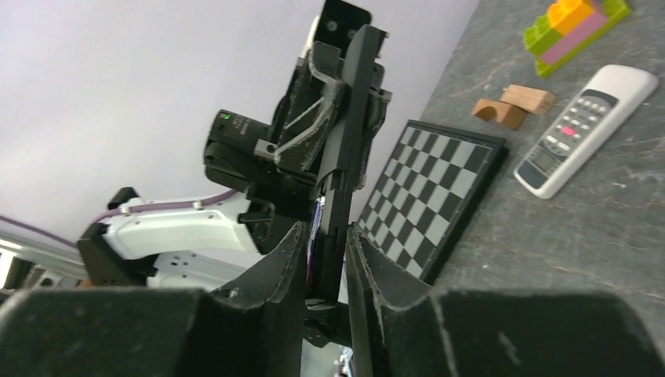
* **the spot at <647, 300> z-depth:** 23.2 cm
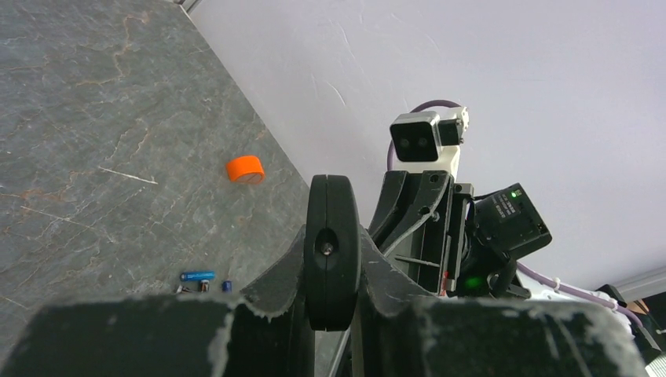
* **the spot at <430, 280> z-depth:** 25.7 cm
